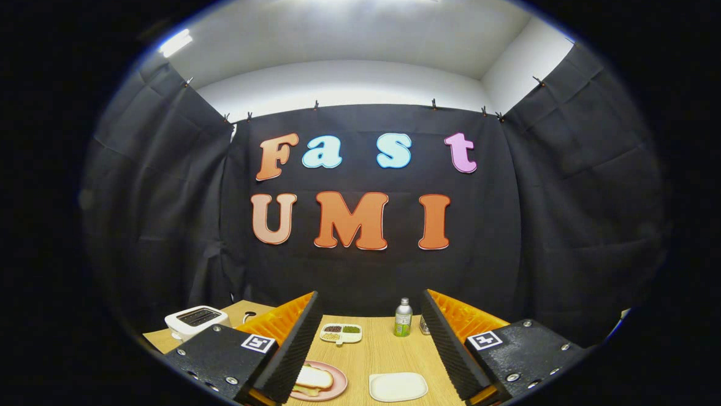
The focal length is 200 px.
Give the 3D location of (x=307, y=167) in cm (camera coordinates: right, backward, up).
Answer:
(-31.4, -114.5, 24.4)

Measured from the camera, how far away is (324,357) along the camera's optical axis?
445 mm

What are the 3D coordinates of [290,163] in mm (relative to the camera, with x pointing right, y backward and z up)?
(-432, -1175, 282)

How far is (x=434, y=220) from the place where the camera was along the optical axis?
3.203ft

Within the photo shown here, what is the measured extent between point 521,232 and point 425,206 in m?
0.647

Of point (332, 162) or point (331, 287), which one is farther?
point (332, 162)

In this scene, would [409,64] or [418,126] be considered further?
[409,64]

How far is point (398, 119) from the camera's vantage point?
1.204 metres

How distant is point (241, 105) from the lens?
166.2cm

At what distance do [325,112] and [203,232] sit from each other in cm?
125.0

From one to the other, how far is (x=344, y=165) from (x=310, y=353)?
103.9 centimetres

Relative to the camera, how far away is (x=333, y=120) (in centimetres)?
124.9

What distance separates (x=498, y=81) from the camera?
1.604 m

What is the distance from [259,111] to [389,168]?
1.506 metres

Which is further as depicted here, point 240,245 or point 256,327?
point 240,245

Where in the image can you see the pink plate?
(335, 389)

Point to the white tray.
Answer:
[398,387]

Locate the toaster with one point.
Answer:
(195, 320)

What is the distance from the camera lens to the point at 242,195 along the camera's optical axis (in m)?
1.181

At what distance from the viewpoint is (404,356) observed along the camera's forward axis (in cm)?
44.2
